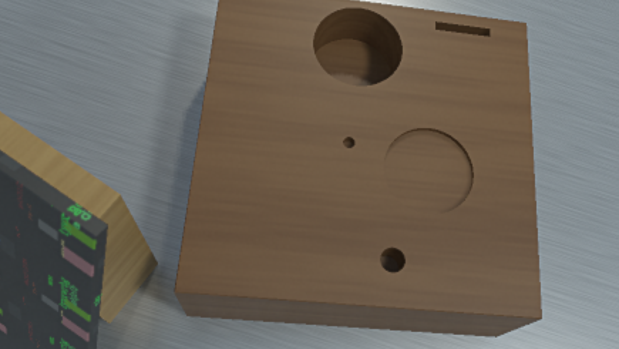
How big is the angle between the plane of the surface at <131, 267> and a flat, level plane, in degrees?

90

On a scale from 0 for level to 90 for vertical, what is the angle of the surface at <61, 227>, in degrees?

70

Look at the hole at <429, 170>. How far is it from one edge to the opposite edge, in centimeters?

4.8

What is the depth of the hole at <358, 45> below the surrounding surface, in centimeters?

3.3

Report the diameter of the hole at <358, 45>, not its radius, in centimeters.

5.0

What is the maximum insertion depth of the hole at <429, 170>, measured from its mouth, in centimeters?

0.3

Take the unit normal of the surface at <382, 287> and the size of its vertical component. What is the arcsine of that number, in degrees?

90

